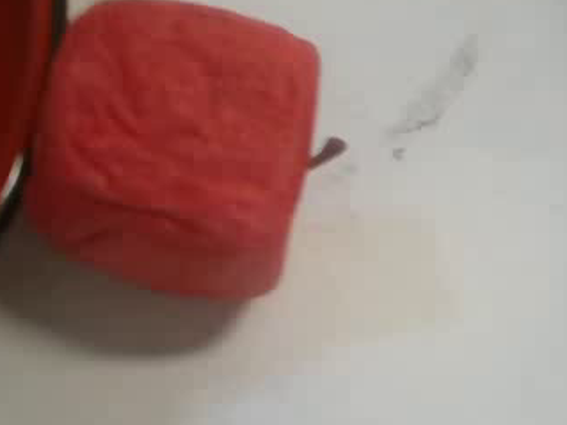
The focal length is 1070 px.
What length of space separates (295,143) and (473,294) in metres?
0.090

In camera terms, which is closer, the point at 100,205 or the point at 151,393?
the point at 100,205

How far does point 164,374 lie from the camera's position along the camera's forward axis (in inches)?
11.01

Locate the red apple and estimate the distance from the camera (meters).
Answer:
[178,144], 0.235 meters

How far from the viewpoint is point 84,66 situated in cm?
23.9

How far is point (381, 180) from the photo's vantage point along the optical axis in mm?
310

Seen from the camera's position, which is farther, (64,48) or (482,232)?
(482,232)

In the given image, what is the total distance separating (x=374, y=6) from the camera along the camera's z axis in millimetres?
328

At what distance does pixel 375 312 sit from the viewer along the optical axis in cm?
29.7

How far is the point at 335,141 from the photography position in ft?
1.020

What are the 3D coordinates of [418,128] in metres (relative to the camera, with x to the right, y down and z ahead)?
(0.040, -0.025, 0.318)

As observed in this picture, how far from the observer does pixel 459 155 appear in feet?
1.043

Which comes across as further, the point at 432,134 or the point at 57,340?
the point at 432,134

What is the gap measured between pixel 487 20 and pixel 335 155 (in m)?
0.069

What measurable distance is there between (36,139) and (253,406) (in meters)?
0.091

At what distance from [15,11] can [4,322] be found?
0.253ft

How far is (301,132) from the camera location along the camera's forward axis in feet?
0.802

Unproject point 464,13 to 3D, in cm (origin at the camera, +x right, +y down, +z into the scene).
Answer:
(5.6, -6.1, 33.4)
